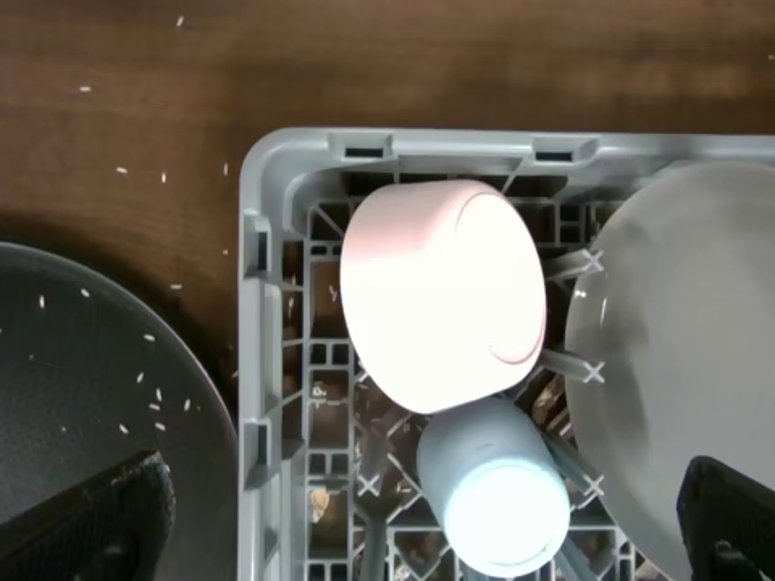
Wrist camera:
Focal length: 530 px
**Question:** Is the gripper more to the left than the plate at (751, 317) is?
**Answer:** yes

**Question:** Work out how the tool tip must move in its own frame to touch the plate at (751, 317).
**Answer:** 13.6 cm right, 2.8 cm down and 11.9 cm forward

